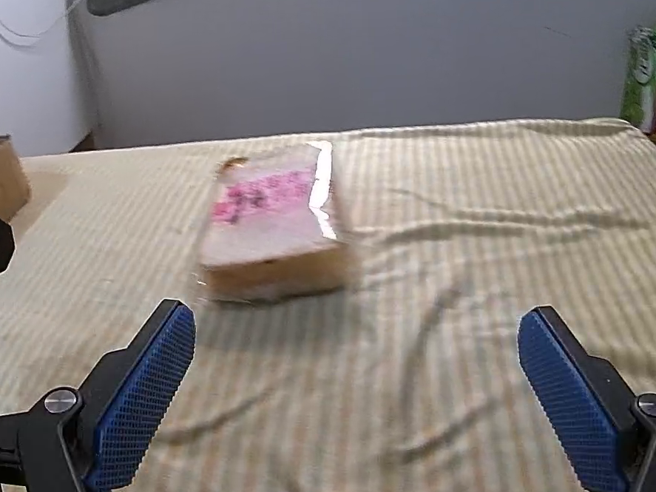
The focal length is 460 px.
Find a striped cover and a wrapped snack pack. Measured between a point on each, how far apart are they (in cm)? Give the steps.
Striped cover: pixel (498, 308), depth ~ 21.8 cm
Wrapped snack pack: pixel (273, 231), depth ~ 23.6 cm
Offset in the image plane ~ 12.2 cm
Depth offset = 23.6 - 21.8 = 1.8 cm
Straight-line distance = sqrt(offset in the image plane**2 + depth offset**2) = sqrt(12.2**2 + 1.8**2) = 12.3 cm
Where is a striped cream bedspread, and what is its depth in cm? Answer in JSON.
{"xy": [498, 249], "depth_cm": 25.7}
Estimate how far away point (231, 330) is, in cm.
22.0
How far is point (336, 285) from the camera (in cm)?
24.0
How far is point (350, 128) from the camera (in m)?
0.850
